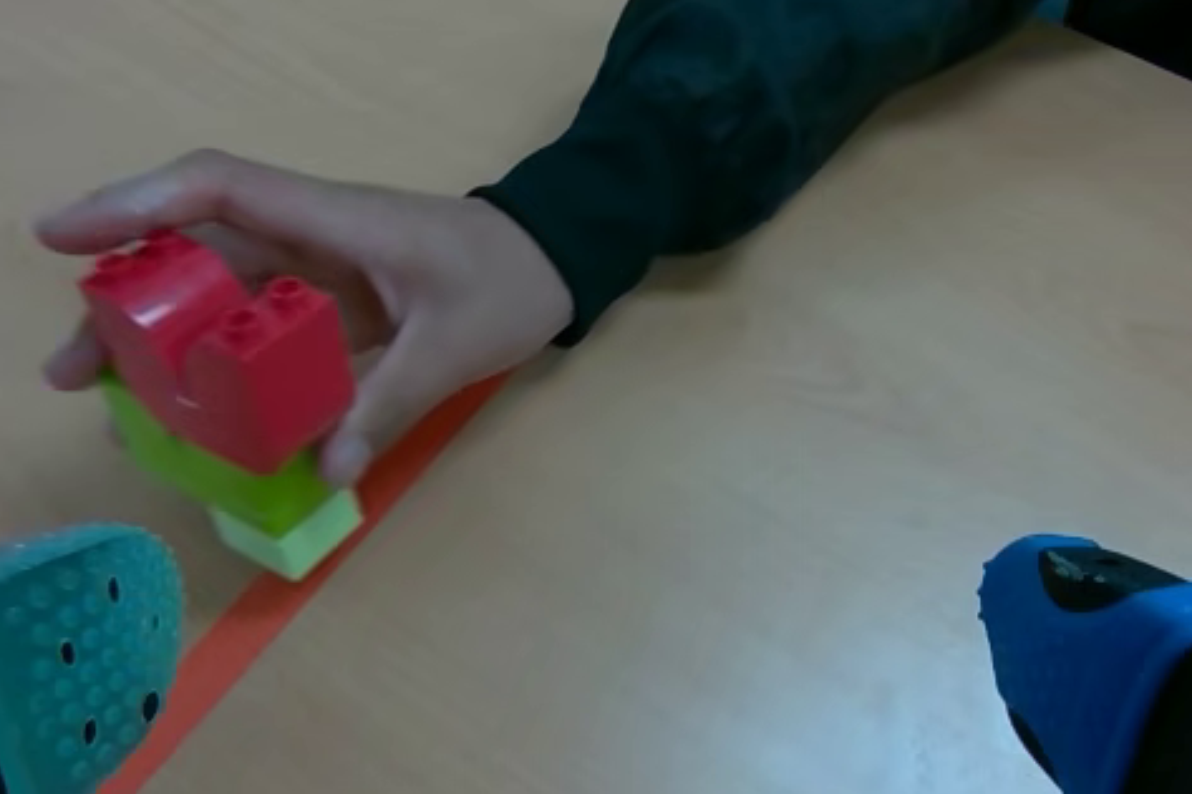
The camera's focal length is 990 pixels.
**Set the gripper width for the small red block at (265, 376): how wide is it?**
5.3 cm.

